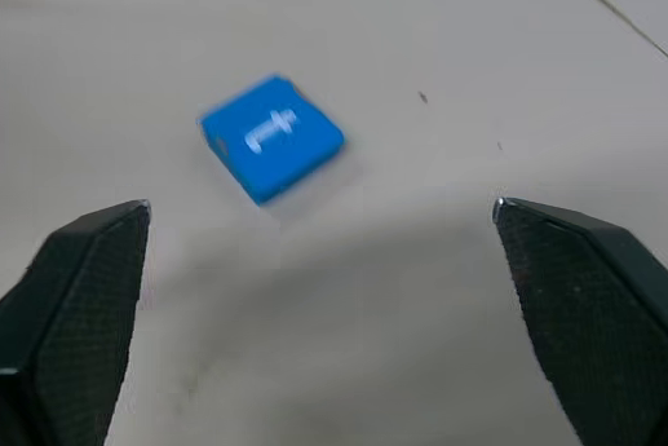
Give your best guess for how wide the blue block at (270, 136) is. Round it.

3 centimetres

distance camera the blue block at (270, 136)
Round it.

14 centimetres

